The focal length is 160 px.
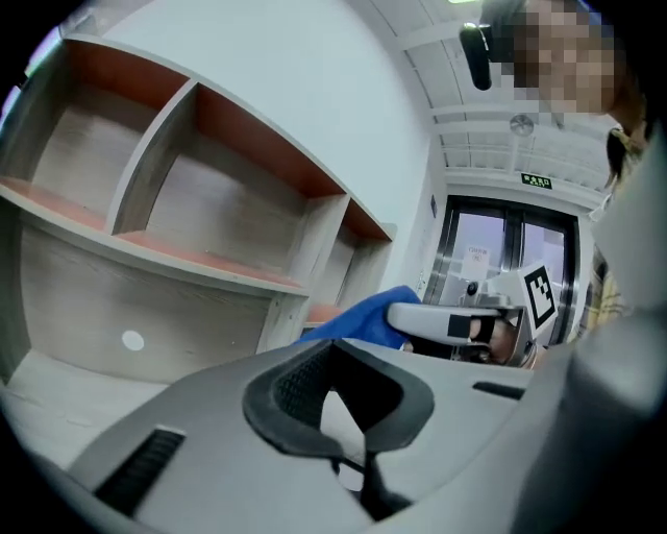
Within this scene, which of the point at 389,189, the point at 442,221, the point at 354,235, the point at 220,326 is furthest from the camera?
the point at 442,221

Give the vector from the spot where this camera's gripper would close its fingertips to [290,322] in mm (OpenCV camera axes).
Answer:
(-97, 65, 197)

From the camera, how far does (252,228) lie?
1.026 ft

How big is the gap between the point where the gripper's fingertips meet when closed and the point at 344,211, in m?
0.254

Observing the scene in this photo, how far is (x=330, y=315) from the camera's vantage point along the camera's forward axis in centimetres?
41.2

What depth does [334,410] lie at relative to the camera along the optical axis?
368mm

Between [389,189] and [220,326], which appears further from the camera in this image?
[389,189]

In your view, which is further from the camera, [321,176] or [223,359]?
[223,359]

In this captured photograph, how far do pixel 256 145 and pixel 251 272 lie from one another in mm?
222

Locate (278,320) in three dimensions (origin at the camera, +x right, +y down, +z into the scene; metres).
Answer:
(-0.123, 0.125, 0.334)

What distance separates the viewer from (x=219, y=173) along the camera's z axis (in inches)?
9.37

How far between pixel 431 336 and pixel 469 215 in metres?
2.571

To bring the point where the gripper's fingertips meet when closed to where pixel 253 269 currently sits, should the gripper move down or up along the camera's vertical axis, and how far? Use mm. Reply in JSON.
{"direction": "up", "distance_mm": 45}

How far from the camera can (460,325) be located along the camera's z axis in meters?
0.105

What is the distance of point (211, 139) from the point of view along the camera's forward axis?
0.203m

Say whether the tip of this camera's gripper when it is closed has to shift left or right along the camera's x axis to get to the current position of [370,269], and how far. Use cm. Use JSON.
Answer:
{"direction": "right", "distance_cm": 11.4}

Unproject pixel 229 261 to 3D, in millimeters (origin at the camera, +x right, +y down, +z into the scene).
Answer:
(-198, -8, 269)

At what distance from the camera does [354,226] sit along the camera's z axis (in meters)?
0.482

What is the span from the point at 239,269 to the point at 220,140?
0.248 meters

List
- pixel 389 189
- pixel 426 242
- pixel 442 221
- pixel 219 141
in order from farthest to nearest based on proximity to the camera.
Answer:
pixel 442 221
pixel 426 242
pixel 389 189
pixel 219 141

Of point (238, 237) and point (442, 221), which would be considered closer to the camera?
point (238, 237)

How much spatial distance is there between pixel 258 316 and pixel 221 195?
288mm

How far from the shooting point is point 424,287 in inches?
64.37

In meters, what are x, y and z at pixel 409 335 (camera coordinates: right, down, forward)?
(0.074, 0.069, 0.139)

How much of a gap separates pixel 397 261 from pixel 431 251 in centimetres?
107.9

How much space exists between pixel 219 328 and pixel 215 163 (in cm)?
34.6

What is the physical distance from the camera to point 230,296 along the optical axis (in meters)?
0.305
